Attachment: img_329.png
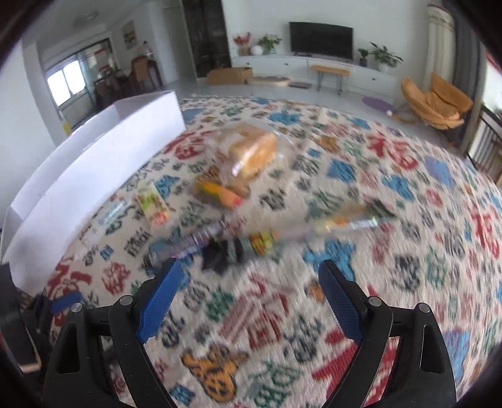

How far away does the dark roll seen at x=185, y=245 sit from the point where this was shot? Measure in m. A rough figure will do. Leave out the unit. 0.19
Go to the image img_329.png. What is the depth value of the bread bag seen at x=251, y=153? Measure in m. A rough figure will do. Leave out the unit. 0.24
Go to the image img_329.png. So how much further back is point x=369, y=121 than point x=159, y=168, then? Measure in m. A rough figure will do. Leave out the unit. 0.05
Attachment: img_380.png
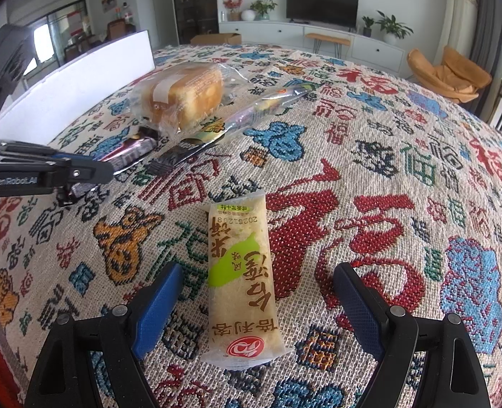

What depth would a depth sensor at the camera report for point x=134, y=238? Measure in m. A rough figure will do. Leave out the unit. 0.13
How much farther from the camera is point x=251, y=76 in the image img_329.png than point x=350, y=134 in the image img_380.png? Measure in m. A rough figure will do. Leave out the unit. 2.15
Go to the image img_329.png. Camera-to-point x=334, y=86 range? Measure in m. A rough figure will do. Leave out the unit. 1.93
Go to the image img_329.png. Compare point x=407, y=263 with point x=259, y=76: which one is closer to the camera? point x=407, y=263
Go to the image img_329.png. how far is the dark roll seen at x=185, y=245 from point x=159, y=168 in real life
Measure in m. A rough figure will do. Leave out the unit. 0.19
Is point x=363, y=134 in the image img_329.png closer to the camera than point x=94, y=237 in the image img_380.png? No
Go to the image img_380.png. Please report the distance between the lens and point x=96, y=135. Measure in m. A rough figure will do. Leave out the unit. 0.23
